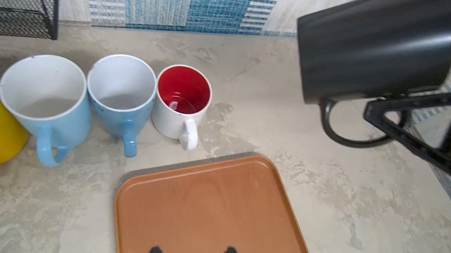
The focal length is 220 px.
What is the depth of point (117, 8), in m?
0.444
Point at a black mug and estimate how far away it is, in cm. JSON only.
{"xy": [375, 40], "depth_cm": 16.7}
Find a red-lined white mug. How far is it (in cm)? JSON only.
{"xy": [184, 92], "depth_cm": 37.7}
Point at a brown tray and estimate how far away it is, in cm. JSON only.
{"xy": [205, 196], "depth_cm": 34.7}
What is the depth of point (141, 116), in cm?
28.4
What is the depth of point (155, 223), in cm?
31.2
